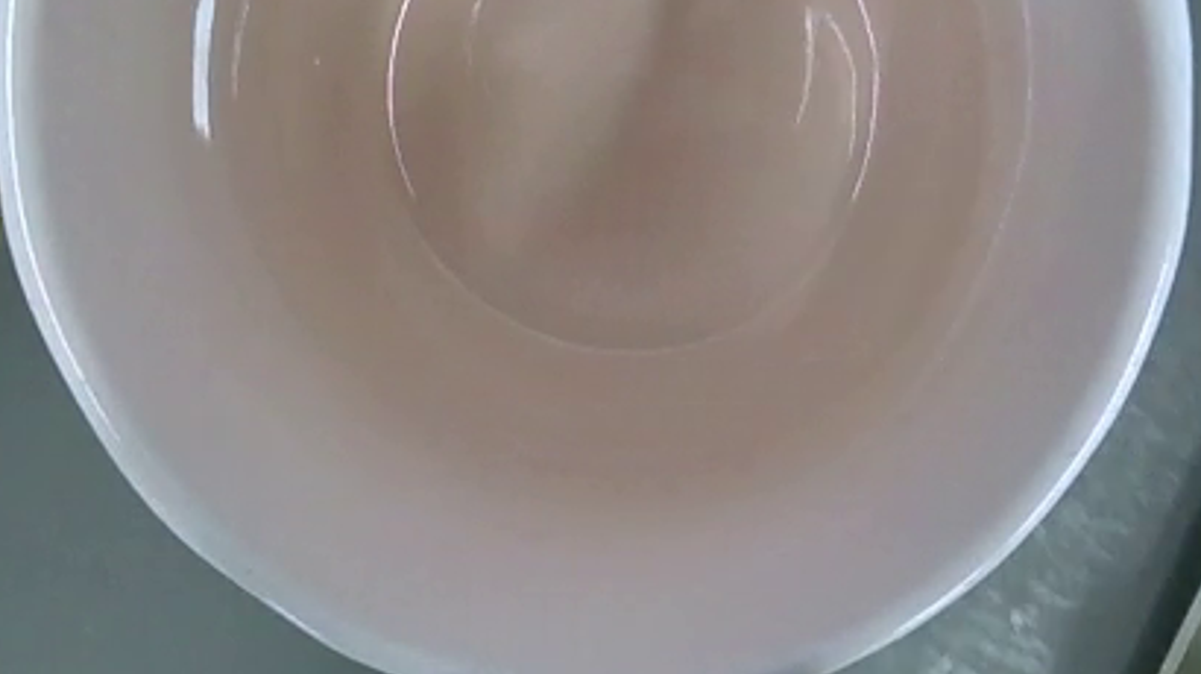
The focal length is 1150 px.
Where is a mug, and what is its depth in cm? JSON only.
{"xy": [569, 250], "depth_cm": 16.8}
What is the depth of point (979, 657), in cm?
22.0
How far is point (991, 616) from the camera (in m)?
0.217
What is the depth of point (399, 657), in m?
0.095
